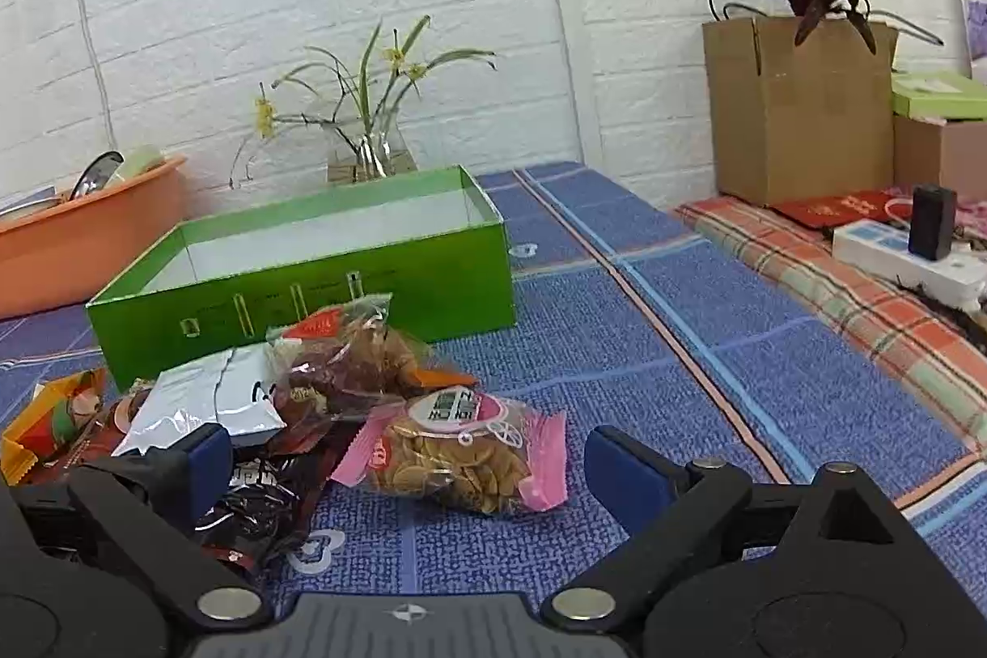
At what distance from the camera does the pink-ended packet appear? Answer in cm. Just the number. 22.1
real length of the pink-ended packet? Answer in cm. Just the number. 8.4
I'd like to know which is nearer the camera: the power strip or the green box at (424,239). green box
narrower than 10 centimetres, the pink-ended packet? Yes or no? Yes.
